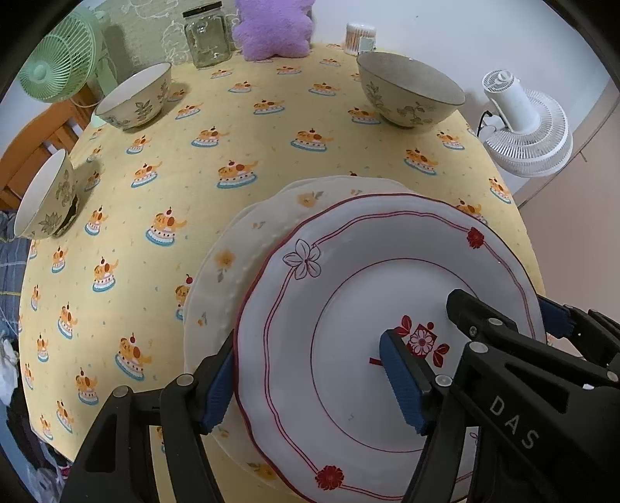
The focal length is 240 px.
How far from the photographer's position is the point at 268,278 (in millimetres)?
109

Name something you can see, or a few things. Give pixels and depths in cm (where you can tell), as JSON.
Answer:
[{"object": "red-rimmed white plate", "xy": [348, 309], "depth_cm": 12.6}, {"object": "purple plush cushion", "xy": [275, 28]}, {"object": "yellow tablecloth", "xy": [271, 128], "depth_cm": 22.1}, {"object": "green fan", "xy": [58, 62]}, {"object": "empty glass jar", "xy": [207, 37]}]

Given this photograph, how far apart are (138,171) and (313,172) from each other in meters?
0.20

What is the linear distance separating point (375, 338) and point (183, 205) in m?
0.19

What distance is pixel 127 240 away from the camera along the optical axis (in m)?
0.18

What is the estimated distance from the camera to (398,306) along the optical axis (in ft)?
0.42

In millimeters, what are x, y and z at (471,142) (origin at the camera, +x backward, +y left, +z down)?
(-238, -217, -176)

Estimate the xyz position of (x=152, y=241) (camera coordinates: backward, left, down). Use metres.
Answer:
(-0.176, 0.142, -0.026)

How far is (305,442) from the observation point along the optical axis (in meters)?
0.09

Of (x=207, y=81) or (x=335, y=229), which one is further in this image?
(x=207, y=81)

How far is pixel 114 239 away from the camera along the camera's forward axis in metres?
0.18

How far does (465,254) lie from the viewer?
4.97 inches

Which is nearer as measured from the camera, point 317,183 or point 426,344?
point 426,344

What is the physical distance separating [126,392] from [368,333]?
12.0 cm

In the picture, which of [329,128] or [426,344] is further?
[329,128]

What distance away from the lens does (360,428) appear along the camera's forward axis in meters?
0.10

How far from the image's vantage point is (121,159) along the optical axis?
0.694 ft

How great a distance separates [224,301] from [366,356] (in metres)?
0.08
